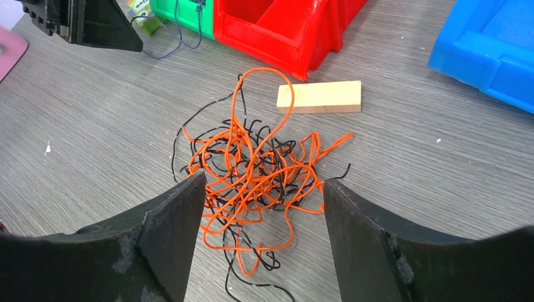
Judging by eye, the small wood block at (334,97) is 238 millimetres from the camera.
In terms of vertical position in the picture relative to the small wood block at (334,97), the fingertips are further down.
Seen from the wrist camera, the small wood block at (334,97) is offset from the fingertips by 60 millimetres to the right.
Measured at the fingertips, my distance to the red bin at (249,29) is 172 millimetres.
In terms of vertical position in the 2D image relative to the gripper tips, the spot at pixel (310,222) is further down.
